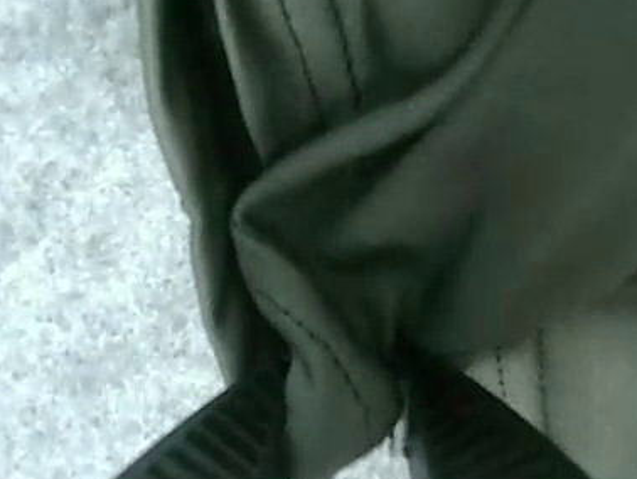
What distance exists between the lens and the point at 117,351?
135 millimetres

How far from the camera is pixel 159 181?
0.407 feet

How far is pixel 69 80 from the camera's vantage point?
0.393 feet

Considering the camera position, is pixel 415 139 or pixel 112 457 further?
pixel 112 457

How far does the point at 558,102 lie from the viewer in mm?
109

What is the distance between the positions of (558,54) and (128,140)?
6.7 cm

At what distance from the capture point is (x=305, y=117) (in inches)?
4.51

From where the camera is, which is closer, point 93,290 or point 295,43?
point 295,43

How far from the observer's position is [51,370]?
138mm

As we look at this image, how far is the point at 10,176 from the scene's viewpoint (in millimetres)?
126

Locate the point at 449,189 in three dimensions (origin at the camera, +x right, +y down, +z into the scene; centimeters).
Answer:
(2.0, -0.8, 11.5)

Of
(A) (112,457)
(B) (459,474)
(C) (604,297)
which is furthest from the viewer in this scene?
(A) (112,457)

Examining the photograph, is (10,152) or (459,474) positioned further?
(10,152)

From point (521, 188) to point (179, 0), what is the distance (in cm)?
5.7

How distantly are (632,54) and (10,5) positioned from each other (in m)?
0.09

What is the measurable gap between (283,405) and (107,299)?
0.04 m

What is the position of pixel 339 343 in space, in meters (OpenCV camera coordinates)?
(0.003, 0.016, 0.120)

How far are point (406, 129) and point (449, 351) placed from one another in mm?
38

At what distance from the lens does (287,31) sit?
0.11 meters

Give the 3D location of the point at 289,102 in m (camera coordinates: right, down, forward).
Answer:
(-0.004, -0.020, 0.114)

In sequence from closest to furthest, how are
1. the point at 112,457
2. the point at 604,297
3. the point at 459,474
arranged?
the point at 459,474 → the point at 604,297 → the point at 112,457

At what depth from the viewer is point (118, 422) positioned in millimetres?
140

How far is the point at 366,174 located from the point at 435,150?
0.44 inches
